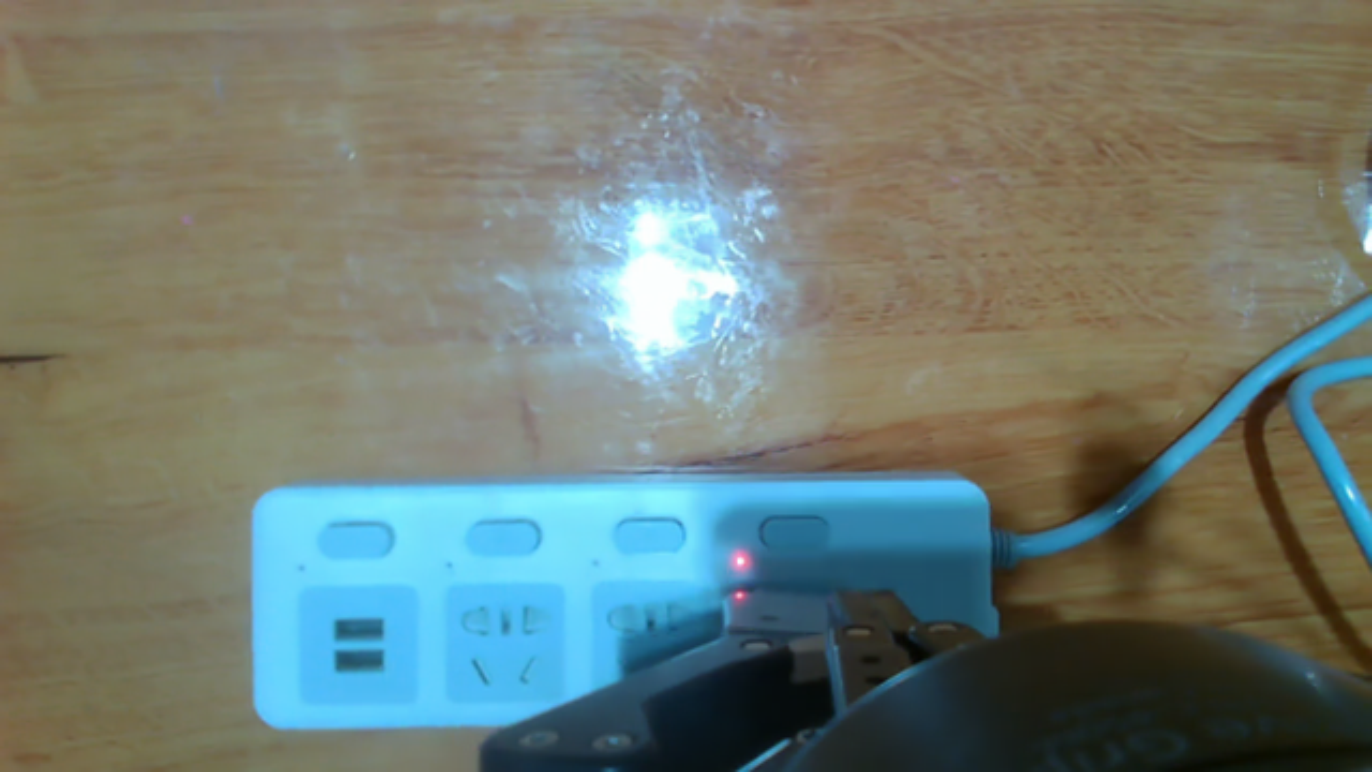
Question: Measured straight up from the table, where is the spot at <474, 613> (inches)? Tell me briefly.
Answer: The spot at <474, 613> is 1.2 inches above the table.

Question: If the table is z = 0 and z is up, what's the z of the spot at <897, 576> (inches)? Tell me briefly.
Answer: Measured up from the table, the spot at <897, 576> is at 1.3 inches.

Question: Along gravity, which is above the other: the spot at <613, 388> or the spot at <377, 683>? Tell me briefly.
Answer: The one that's higher is the spot at <377, 683>.

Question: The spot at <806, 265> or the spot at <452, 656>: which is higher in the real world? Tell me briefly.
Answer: Of the spot at <806, 265> and the spot at <452, 656>, the spot at <452, 656> is higher.

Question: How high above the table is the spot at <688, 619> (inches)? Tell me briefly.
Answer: The spot at <688, 619> is 1.3 inches above the table.

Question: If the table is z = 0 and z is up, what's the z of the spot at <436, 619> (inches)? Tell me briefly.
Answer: Relative to the table, the height of the spot at <436, 619> is 1.3 inches.

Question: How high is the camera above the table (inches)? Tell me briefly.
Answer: The camera is 12.4 inches above the table.

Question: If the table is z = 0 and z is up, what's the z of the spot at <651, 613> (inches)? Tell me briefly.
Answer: Measured up from the table, the spot at <651, 613> is at 1.3 inches.

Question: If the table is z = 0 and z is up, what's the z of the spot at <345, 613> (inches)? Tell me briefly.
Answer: The spot at <345, 613> is 1.3 inches above the table.

